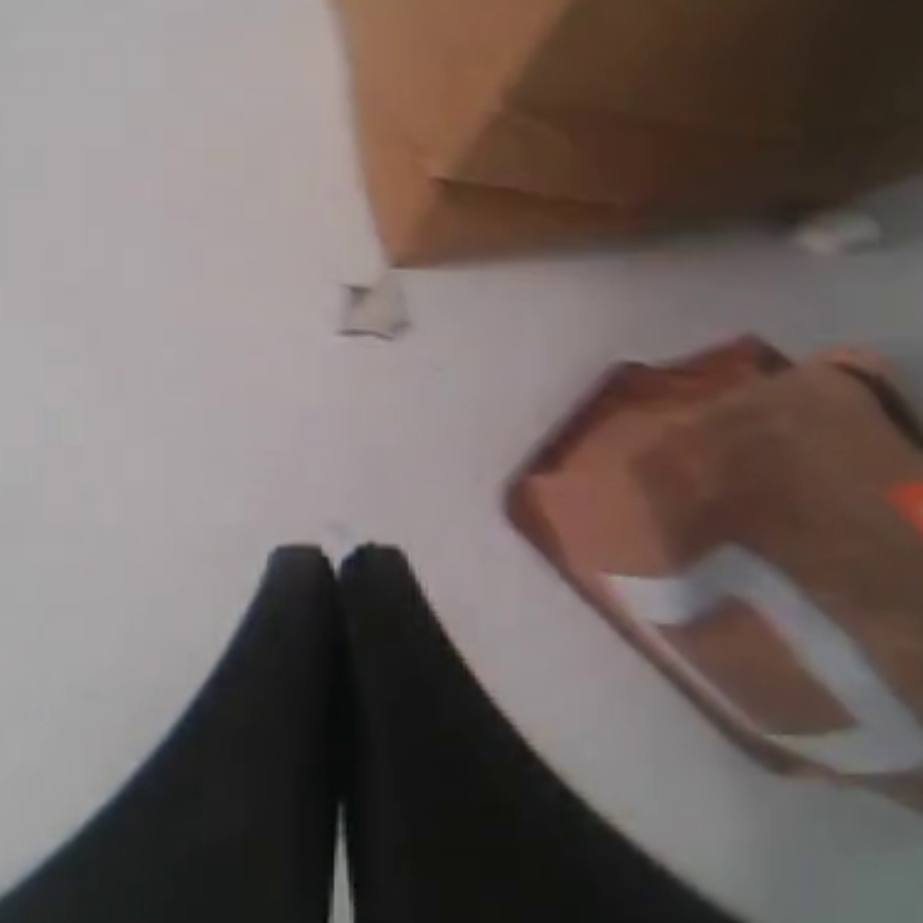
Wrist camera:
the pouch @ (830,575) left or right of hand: Right
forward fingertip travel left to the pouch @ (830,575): 10.2 centimeters
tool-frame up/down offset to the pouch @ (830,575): Down 5.8 centimeters
